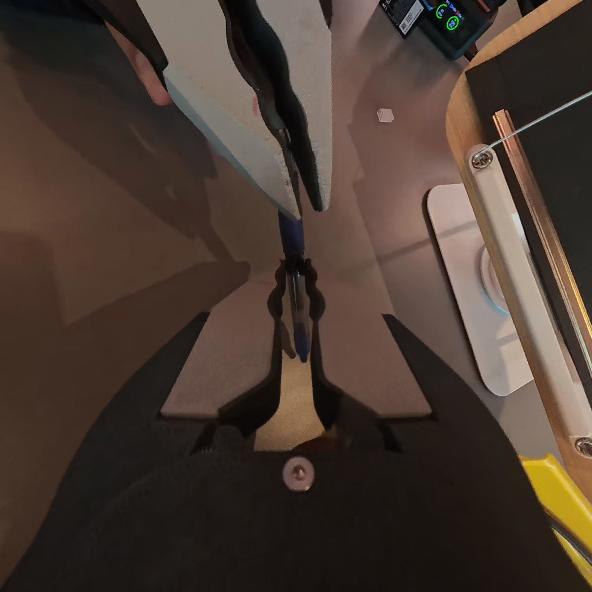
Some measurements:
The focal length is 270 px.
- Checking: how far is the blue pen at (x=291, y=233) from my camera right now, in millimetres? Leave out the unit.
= 126
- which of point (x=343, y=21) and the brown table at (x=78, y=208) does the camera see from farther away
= point (x=343, y=21)
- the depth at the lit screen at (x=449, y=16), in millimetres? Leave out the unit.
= 302
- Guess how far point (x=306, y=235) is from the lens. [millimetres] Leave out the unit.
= 223
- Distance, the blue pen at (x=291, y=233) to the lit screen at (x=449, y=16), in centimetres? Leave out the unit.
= 38.8
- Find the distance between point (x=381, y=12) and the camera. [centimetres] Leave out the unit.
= 30.3
